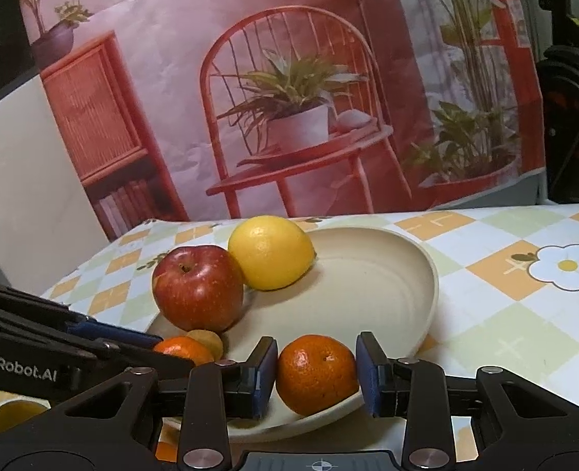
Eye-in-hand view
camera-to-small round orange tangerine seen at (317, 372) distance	13.1 centimeters.
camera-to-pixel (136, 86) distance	76.7 centimeters.
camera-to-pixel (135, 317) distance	34.5 centimeters.
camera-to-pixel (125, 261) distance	51.1 centimeters.
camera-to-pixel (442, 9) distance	80.7 centimeters.
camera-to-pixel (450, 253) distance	27.0 centimeters.
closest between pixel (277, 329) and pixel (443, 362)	Pixel (443, 362).
